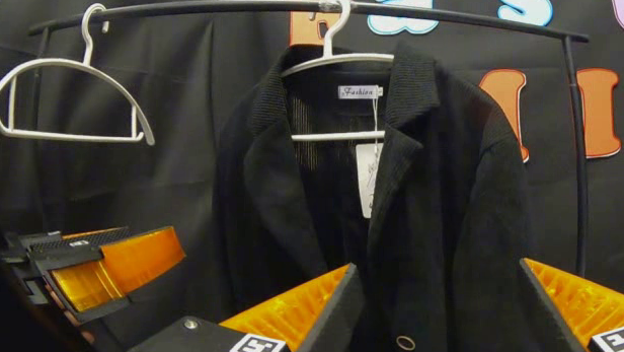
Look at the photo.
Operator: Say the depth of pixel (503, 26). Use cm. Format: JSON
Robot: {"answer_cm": 37.5}
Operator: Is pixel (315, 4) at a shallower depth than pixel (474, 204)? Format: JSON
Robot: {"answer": false}
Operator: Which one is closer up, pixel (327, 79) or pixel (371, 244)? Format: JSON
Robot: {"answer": "pixel (371, 244)"}
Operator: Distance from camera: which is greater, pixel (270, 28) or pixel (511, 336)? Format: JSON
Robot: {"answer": "pixel (270, 28)"}
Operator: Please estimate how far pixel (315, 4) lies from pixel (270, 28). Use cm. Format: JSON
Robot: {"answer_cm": 84.7}
